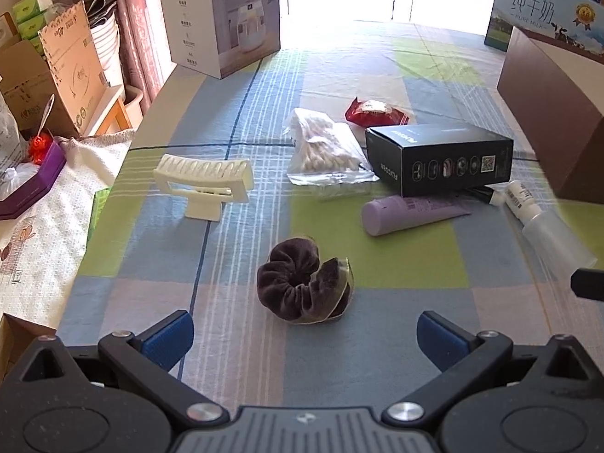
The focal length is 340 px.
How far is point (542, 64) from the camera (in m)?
0.325
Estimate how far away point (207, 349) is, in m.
0.227
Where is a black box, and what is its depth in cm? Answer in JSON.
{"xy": [451, 154], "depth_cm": 27.5}
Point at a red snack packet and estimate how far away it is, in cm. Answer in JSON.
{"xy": [372, 113], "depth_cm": 36.5}
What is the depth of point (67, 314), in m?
0.236
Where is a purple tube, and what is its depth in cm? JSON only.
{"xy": [395, 212], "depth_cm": 27.5}
